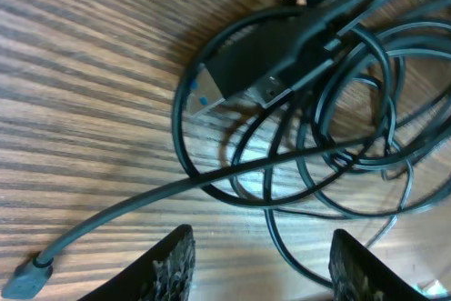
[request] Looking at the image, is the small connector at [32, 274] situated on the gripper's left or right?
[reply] left
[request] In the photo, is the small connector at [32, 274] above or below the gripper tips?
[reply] below
